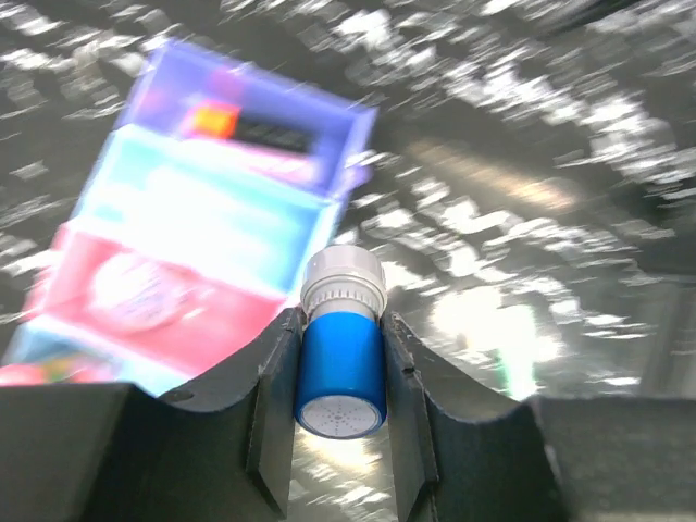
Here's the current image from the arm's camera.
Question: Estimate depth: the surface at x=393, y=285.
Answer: 38.2cm

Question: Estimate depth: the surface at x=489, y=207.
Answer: 39.5cm

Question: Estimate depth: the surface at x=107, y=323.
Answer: 30.9cm

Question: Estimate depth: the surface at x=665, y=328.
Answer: 39.6cm

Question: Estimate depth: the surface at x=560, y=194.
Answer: 40.2cm

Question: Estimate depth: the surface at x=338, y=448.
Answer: 36.4cm

